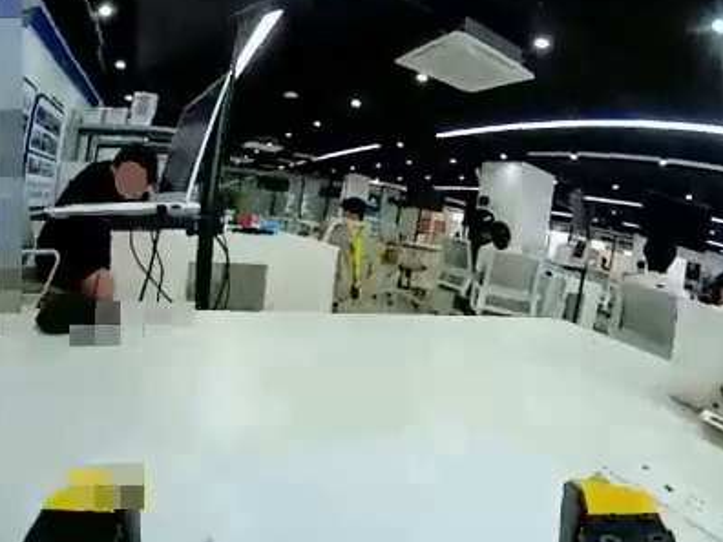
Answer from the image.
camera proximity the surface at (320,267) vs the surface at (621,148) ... The surface at (320,267).
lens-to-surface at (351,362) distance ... 0.40 m.
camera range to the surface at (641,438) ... 0.28 m.
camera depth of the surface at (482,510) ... 0.18 m.
